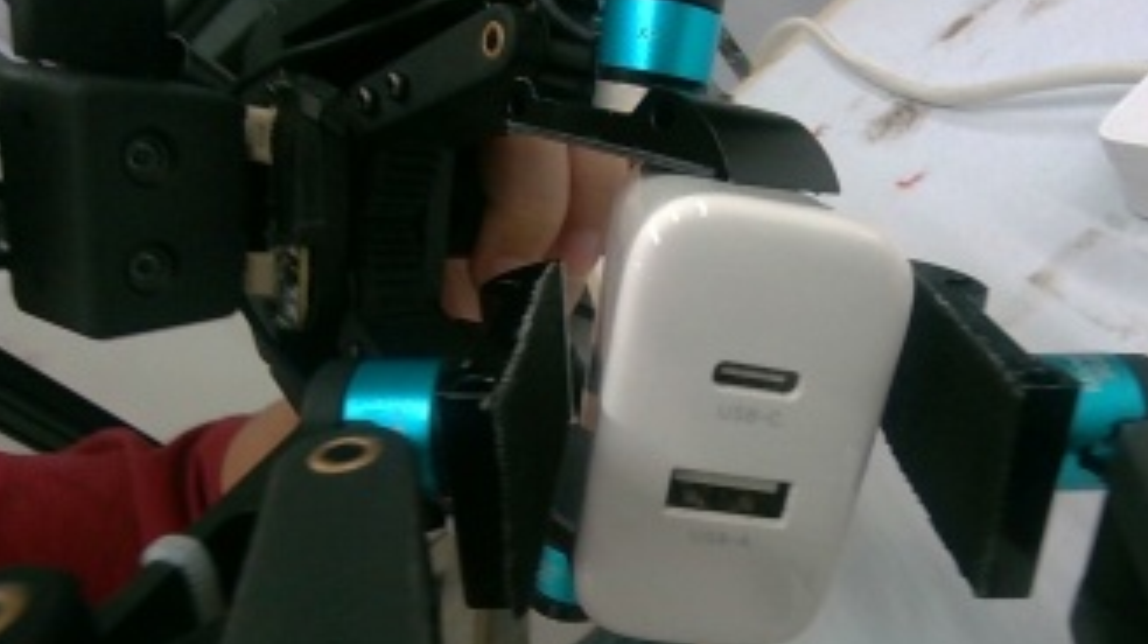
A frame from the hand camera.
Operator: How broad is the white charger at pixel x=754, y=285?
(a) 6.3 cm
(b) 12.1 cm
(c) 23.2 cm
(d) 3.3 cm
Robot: (d)
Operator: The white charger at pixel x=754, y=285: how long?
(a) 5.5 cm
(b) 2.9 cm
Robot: (a)
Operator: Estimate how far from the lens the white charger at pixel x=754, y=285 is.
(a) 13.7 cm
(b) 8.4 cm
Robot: (b)
